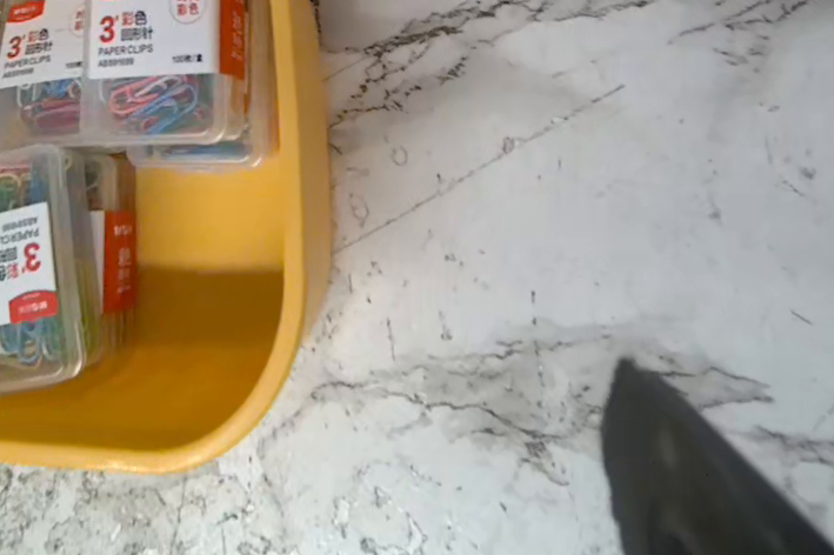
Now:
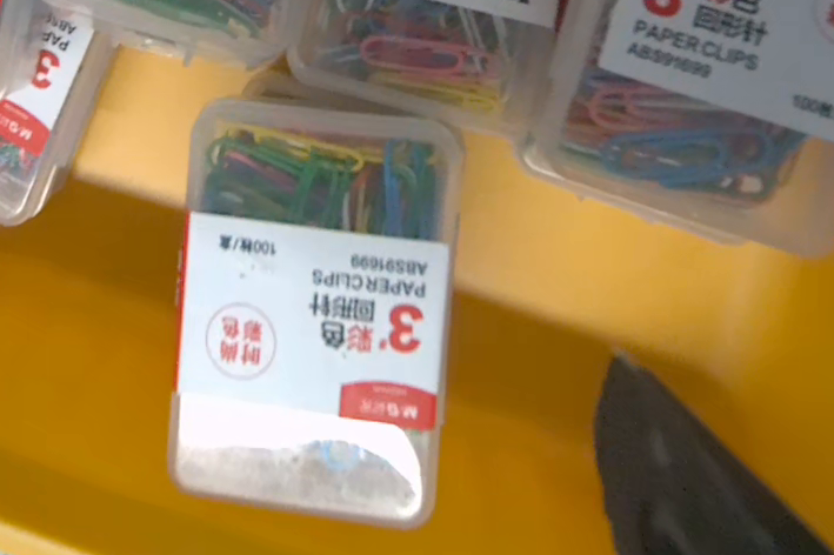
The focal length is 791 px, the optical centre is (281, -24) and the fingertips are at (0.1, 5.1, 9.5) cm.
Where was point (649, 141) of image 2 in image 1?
[145, 113]
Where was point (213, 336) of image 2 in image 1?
out of view
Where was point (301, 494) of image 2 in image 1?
[16, 379]
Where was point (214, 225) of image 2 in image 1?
out of view
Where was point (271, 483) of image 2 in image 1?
out of view
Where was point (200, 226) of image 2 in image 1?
out of view
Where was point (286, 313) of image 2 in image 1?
out of view
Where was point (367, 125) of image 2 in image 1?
[13, 155]
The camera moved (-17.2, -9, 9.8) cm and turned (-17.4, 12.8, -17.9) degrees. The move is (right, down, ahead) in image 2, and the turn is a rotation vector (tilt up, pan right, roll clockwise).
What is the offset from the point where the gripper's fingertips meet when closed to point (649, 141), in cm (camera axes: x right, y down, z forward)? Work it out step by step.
Match in image 1: (145, 113)
Lens distortion: small
Without the rotation = (145, 113) rotated by (17.4, -12.8, 17.9) degrees = (-47, -207)
Parallax in x = -47 - 649 = -696 px
Pixels from centre = -47 - 281 = -328 px
Depth = (focal length × move right - pixels from centre × move ahead) / parallax = (791 × (-17.2) - (-328) × 9.8) / (-696) = (-13605.2 - (-3214.4)) / (-696) = -10390.8 / (-696) = 14.9 cm
Right of the camera ≈ 7.0 cm
Down from the camera ≈ 2.9 cm
From the fingertips = (right, down, depth) - fingertips = (7.0, 2.9, 14.9) - (0.1, 5.1, 9.5) = (6.9, -2.2, 5.4) cm
Is that point where the fingertips would close? no
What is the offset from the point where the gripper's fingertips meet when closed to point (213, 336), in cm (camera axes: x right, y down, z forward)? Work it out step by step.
Match in image 1: out of view, so can't triangulate
Depth by eye ≈ 14.9 cm
Right of the camera ≈ -1.3 cm
Down from the camera ≈ 6.4 cm
From the fingertips = (right, down, depth) - fingertips = (-1.3, 6.4, 14.9) - (0.1, 5.1, 9.5) = (-1.4, 1.3, 5.4) cm
Is that point where the fingertips would close? no
